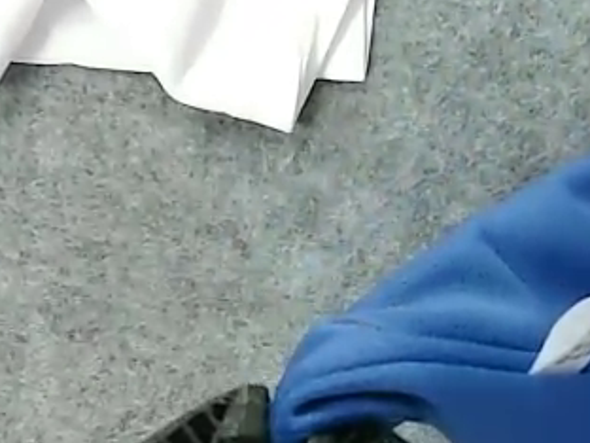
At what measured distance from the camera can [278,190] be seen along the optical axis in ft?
0.717

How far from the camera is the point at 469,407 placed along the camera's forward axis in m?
0.140

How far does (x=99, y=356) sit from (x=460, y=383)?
4.77 inches

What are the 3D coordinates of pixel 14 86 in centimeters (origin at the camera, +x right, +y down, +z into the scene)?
(-7.1, -3.4, 22.1)

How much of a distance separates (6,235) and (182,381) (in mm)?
60

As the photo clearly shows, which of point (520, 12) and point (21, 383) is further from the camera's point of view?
point (21, 383)

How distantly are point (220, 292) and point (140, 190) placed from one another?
3.3cm

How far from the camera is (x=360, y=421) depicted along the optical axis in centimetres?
12.6

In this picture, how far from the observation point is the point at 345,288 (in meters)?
0.220

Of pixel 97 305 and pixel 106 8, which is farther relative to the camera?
pixel 97 305

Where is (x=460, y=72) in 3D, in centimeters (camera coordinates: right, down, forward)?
(4.0, -3.6, 21.0)

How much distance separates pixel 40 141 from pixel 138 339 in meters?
0.057

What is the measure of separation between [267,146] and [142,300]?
5.2 cm

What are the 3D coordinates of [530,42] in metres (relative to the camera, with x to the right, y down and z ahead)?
(0.057, -0.043, 0.208)

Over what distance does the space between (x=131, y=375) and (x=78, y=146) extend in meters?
0.062

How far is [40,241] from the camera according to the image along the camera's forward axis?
0.226m

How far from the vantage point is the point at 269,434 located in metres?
0.124

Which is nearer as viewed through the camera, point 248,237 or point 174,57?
point 174,57

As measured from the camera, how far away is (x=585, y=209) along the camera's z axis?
0.539 feet

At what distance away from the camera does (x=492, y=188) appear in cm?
21.3

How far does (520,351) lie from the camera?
5.92 inches
